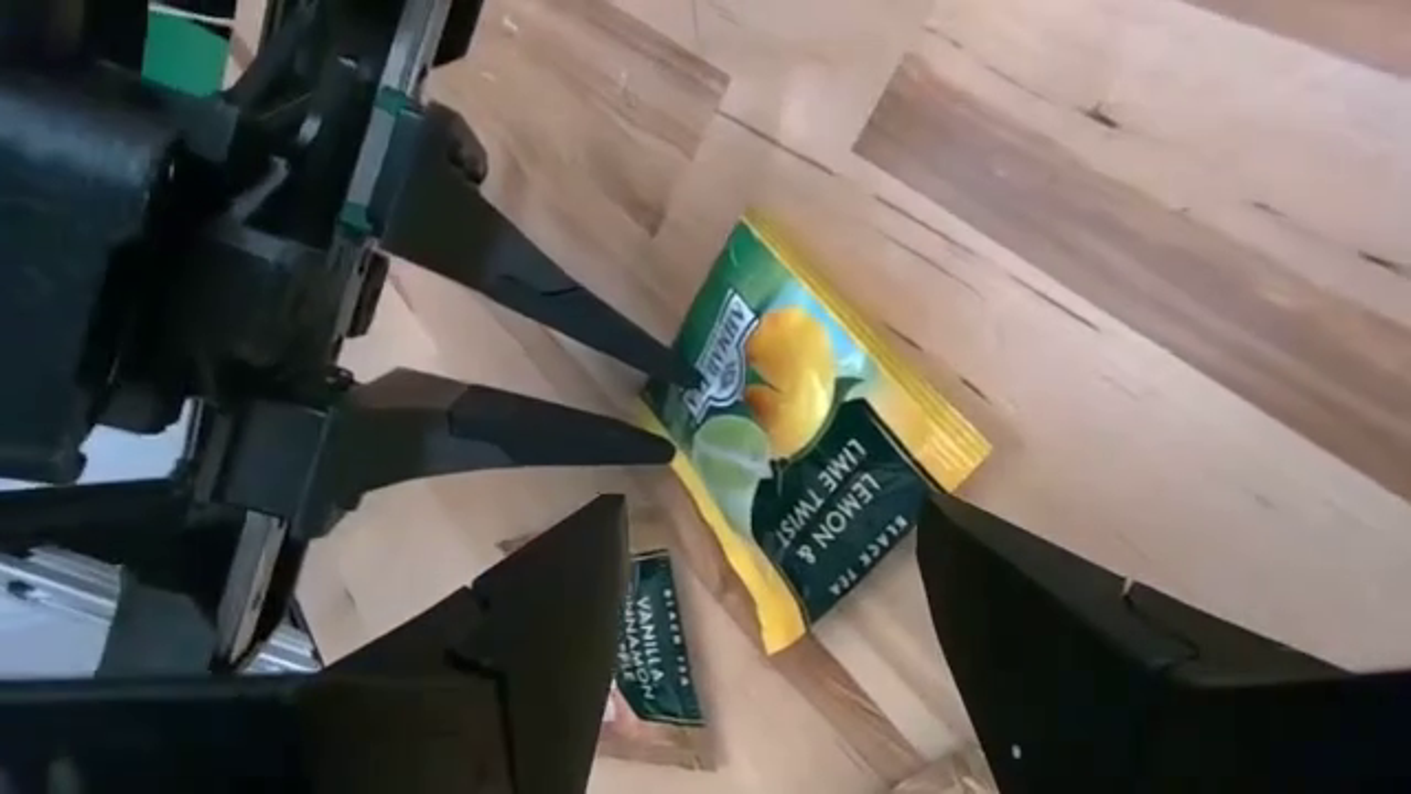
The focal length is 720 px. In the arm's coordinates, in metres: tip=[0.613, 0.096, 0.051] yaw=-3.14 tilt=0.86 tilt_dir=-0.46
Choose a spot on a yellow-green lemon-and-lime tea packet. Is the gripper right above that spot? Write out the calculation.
Yellow-green lemon-and-lime tea packet: at (816, 462)
Going straight down, the gripper lands at: (927, 490)
Gap right in the image ≈ -0.024 m
Gap up in the image ≈ 0.004 m
Image right, in the arm's axes = (cos(yaw), sin(yaw)) = (cos(-3.14), sin(-3.14)) = (-1.000, -0.002)
Image up, in the arm's axes = (-sin(yaw), cos(yaw)) = (0.002, -1.000)
Move = gap right × image right + gap up × image up = -0.024 × (-1.000, -0.002) + 0.004 × (0.002, -1.000) = (0.024, -0.004) m
New position = tip + move = (0.613, 0.096) + (0.024, -0.004) = (0.637, 0.092) m
Length of the move = √(0.024² + (-0.004)²) = 0.024 m
Lined up (within 0.02 m)? 0.024 ≥ 0.02, so no
